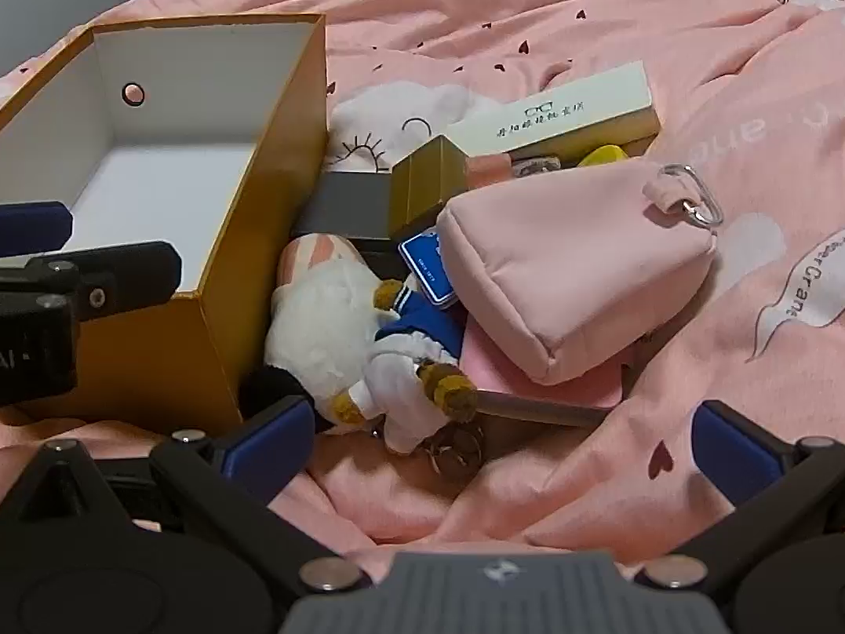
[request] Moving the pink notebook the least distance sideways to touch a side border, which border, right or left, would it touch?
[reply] right
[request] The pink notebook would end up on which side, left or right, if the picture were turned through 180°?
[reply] left
